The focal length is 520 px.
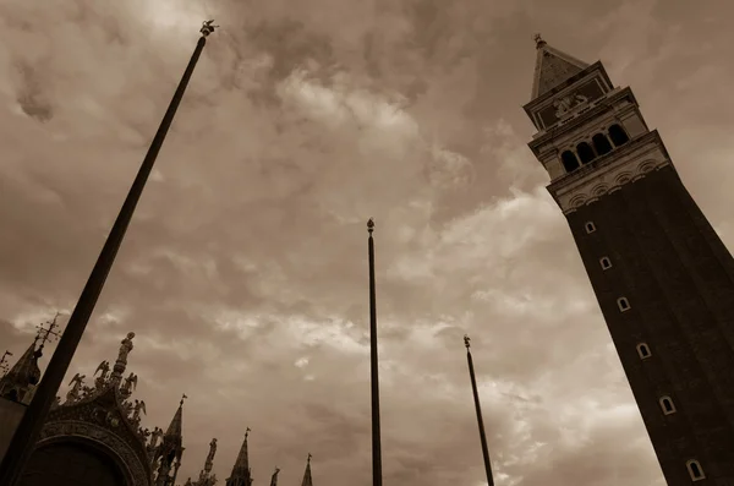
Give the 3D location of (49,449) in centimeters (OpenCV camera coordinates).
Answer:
(-1719, 1119, 2811)

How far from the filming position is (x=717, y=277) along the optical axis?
36.9 metres

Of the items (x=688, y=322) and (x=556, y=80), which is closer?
(x=688, y=322)

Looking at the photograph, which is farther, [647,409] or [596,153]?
[596,153]

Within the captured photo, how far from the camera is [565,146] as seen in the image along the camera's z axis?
52.3 meters

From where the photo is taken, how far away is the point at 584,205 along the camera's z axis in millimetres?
47969

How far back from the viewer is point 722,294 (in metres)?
36.1

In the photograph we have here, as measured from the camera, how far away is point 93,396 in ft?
99.6

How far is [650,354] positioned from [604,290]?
6.59 meters

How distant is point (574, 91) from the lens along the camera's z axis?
56344 mm

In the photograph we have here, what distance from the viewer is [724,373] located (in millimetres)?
33562

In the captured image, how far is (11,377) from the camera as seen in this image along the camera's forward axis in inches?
1185

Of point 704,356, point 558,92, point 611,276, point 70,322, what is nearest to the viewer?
point 70,322

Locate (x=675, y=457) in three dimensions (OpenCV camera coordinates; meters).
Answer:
(19.60, 13.58, 32.94)

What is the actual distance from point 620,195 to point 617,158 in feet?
12.7

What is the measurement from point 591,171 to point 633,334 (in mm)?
16749

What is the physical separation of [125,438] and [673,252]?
40580 mm

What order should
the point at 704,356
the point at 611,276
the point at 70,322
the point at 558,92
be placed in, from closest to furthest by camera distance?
the point at 70,322 → the point at 704,356 → the point at 611,276 → the point at 558,92

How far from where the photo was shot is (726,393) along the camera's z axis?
108ft

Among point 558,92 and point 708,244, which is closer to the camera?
point 708,244

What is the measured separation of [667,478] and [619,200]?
23027 mm

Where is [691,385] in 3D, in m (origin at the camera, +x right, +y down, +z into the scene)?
(21.60, 9.44, 34.53)

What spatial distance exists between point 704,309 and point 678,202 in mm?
9861
